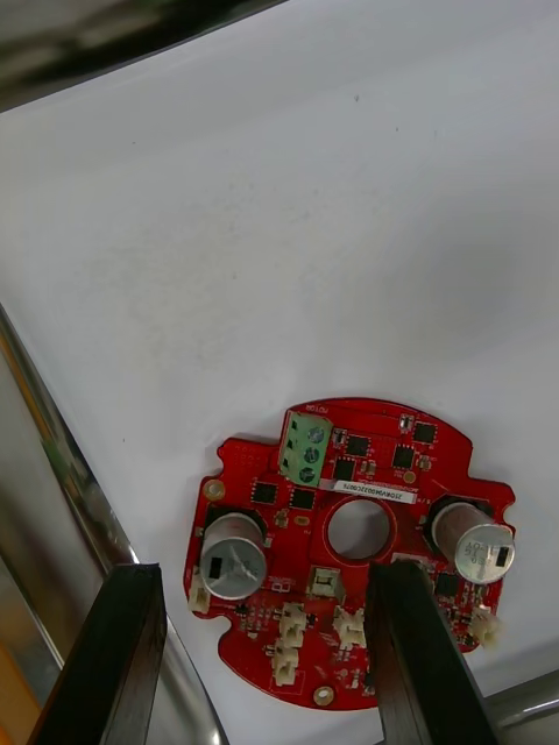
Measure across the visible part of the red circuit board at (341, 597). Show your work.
Real span ≈ 9.2 cm
Endpoints: (321, 709), (379, 399)
Apparent span = sqrt((379 - 321)^2 + (709 - 399)^2) = 315 px
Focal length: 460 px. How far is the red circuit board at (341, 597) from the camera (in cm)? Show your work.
Distance = focal length * real span / apparent span = 460 * 9.2 / 315 = 13.4 cm
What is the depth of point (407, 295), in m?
0.12
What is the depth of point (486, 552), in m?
0.11
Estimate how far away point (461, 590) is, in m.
0.13
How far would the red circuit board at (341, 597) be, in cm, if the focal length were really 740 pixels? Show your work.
Distance = focal length * real span / apparent span = 740 * 9.2 / 315 = 21.6 cm
